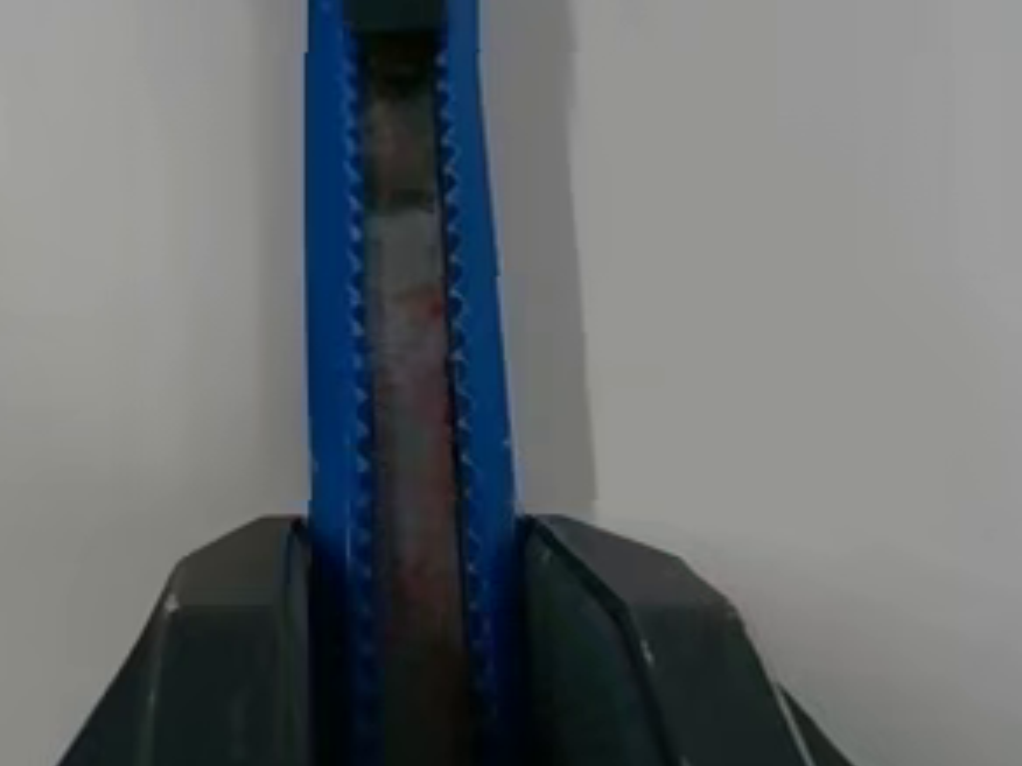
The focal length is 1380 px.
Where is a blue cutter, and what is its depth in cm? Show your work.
Location: (400, 166)
Endpoints: (310, 422), (509, 413)
Apparent size = sqrt((509 - 310)^2 + (422 - 413)^2) = 199 px
Actual size: about 1.4 cm
Distance from the camera = focal length * actual size / apparent size = 1380 * 1.4 / 199 = 9.7 cm
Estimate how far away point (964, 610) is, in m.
0.100
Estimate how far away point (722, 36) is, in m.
0.120
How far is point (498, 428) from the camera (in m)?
0.098
